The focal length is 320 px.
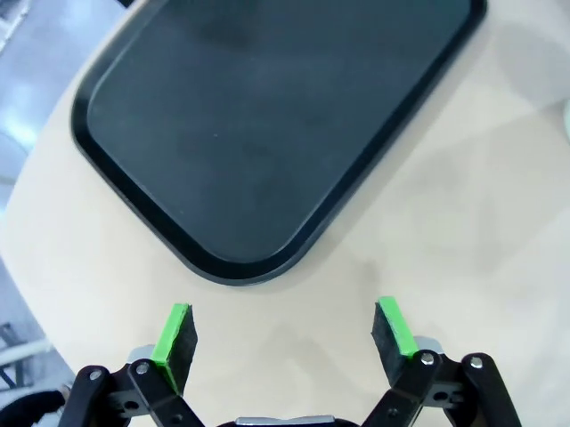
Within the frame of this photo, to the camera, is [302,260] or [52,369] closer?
[302,260]

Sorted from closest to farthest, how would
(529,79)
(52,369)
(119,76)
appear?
(529,79), (119,76), (52,369)

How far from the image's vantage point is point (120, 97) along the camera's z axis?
24.8cm

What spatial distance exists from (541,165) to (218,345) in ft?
0.894

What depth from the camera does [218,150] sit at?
8.89 inches

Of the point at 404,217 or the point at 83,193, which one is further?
the point at 83,193

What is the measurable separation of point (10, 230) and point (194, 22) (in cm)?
30.2

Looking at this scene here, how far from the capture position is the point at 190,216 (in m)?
0.226

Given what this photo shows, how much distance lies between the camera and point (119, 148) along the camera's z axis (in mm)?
244

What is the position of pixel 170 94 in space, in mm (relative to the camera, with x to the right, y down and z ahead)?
(-93, -101, 238)

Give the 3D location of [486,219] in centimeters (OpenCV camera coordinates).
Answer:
(13.7, 0.0, 19.0)

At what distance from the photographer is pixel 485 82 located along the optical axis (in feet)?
0.639

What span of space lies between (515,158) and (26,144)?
6.887 feet

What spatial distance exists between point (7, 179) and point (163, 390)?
1.920 metres

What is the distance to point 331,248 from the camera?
20.8 cm

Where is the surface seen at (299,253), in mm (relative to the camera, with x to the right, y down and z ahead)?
(9, 21, 199)

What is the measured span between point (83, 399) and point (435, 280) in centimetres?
20.0

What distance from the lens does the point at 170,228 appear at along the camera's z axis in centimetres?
22.5

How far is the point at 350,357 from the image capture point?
0.199 meters

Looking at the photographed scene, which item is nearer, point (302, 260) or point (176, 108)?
point (302, 260)

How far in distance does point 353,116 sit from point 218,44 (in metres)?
0.126

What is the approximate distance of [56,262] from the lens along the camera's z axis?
25.3 cm

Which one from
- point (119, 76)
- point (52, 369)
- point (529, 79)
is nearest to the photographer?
point (529, 79)
